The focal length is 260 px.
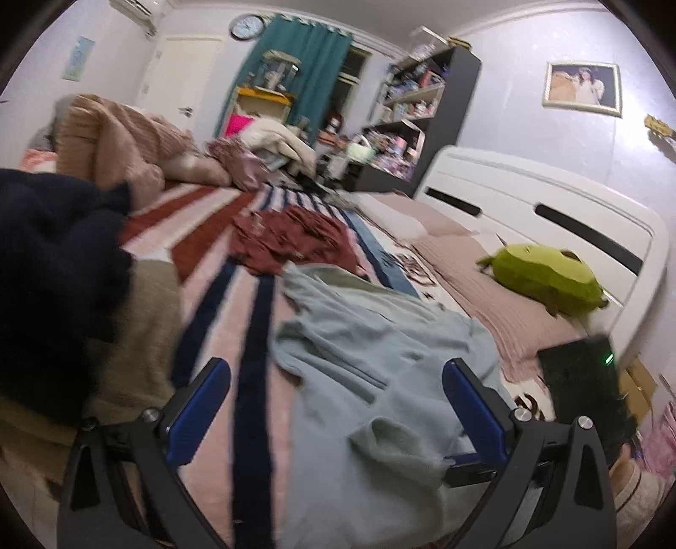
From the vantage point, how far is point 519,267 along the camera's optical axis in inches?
23.05

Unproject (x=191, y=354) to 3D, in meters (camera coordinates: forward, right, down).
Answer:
(0.233, -0.151, 0.072)

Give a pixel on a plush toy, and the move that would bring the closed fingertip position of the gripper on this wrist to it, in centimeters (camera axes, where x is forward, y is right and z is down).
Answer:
[545, 275], offset (39.1, 55.6, -6.3)

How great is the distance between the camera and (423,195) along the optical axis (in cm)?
157.8

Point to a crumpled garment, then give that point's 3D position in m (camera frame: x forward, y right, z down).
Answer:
(292, 241), at (0.504, -0.087, -0.088)

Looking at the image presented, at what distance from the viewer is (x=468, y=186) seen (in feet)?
3.983

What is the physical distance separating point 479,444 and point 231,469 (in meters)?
0.176

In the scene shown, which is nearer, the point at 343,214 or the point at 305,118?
the point at 343,214

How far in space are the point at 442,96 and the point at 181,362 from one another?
2011mm

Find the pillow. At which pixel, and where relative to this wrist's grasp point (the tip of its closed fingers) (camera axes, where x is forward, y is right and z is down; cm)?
(503, 304), offset (40.1, 40.5, 1.1)

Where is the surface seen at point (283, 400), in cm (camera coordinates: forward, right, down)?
(23.2, -5.1, 11.2)

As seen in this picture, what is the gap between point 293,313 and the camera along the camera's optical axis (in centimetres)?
37.4

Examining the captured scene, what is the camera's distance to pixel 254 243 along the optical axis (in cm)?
47.3

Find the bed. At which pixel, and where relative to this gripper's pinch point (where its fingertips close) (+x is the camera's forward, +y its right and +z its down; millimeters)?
[262,338], offset (172, -89, 29)

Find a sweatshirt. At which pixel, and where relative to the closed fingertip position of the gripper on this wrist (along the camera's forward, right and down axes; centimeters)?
[372, 363], offset (16.1, 4.3, 5.7)

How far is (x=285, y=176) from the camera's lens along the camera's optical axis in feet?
6.160

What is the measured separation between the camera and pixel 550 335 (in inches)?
17.19

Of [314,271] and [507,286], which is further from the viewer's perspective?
[507,286]

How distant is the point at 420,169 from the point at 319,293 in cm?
159.3

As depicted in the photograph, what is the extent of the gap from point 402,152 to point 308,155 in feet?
2.915

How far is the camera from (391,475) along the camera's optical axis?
0.185 m

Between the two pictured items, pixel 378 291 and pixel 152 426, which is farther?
pixel 378 291
